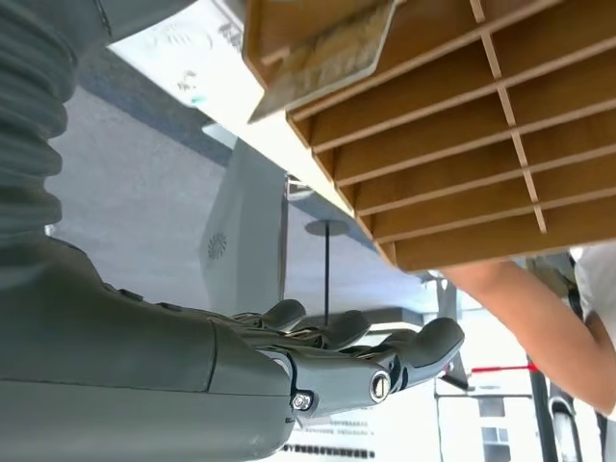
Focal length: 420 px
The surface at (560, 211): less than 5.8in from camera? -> No.
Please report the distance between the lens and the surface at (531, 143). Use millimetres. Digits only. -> 200
